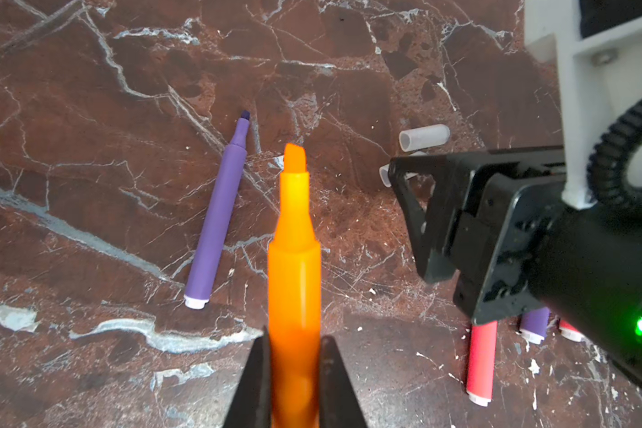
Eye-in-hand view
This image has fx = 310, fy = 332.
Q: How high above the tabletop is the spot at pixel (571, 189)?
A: 12.4 centimetres
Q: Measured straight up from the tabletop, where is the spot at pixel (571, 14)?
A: 13.6 centimetres
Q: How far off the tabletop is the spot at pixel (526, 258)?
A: 10.6 centimetres
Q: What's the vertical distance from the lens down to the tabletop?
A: 21.7 centimetres
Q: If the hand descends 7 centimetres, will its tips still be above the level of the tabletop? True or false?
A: True
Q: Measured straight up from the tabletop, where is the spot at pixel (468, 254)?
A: 9.7 centimetres
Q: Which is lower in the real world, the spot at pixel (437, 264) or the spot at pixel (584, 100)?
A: The spot at pixel (437, 264)
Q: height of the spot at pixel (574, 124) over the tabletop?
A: 13.1 centimetres
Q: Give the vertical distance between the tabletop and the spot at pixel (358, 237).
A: 0.0 centimetres
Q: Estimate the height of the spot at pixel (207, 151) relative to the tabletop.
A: 0.0 centimetres
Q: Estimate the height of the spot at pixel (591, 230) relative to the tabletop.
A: 12.5 centimetres
